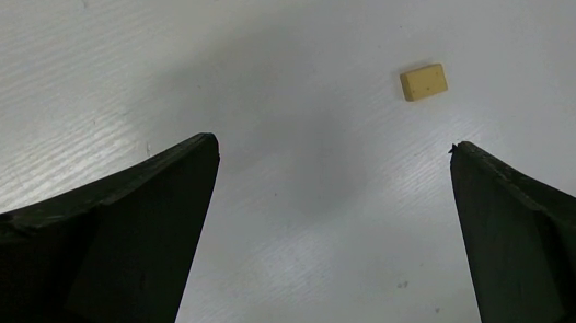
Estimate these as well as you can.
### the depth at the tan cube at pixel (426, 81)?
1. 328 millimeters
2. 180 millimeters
1

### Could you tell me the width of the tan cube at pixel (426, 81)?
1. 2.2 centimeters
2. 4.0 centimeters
1

